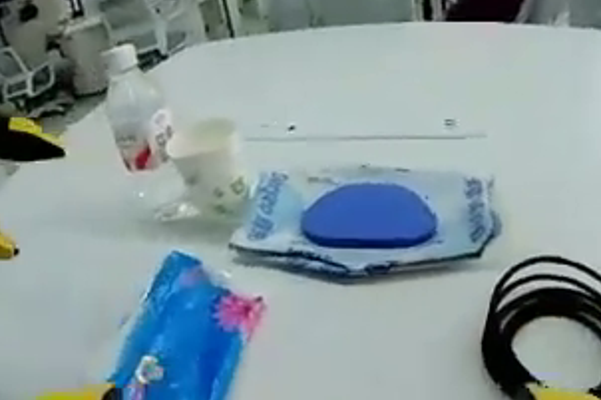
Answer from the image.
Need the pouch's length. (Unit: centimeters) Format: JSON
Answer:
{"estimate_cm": 21.4}
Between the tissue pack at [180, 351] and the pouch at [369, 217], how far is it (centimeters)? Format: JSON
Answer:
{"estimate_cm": 18.9}
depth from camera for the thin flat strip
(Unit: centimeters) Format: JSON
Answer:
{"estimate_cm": 51.7}
